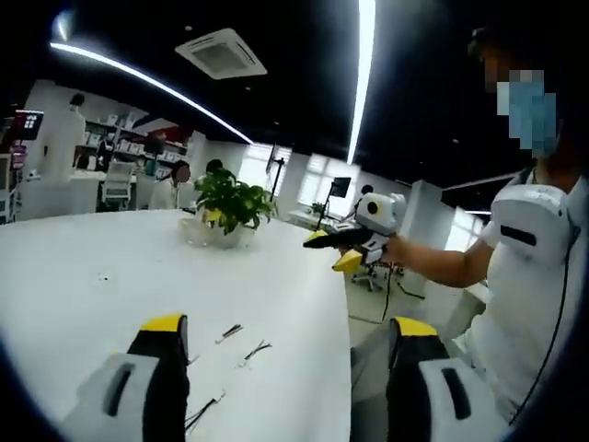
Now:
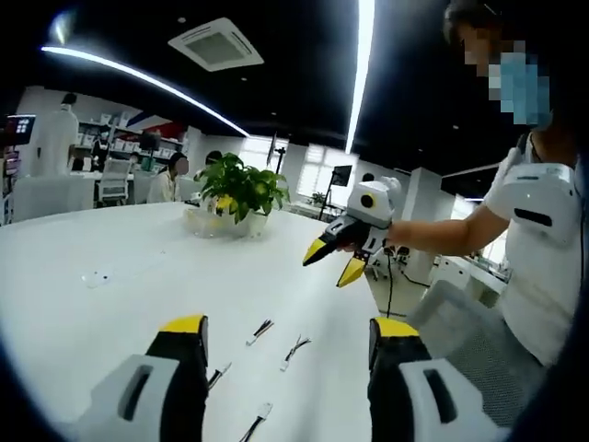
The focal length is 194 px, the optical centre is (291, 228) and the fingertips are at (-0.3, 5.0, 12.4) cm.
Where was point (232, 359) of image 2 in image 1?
[200, 353]
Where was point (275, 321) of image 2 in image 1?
[244, 326]
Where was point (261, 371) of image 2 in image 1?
[223, 365]
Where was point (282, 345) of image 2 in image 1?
[245, 347]
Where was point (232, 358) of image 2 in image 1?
[200, 352]
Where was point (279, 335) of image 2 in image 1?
[245, 338]
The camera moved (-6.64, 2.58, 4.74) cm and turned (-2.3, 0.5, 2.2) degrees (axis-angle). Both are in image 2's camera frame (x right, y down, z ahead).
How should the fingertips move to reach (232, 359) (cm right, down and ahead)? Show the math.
In image 1: (200, 353)
Lens distortion: too large to triangulate
Depth ~ 21.9 cm
Right of the camera ~ -8.3 cm
Down from the camera ~ 18.4 cm
From the fingertips = (right, down, depth) - fingertips = (-8.3, 18.4, 21.9) - (-0.3, 5.0, 12.4) = (-8.0, 13.4, 9.5) cm
Between the fingers? no
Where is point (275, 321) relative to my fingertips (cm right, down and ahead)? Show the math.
In image 1: (244, 326)
Lens distortion: too large to triangulate
Depth ~ 33.5 cm
Right of the camera ~ -3.0 cm
Down from the camera ~ 17.5 cm
From the fingertips = (right, down, depth) - fingertips = (-3.0, 17.5, 33.5) - (-0.3, 5.0, 12.4) = (-2.7, 12.5, 21.1) cm
Between the fingers? no
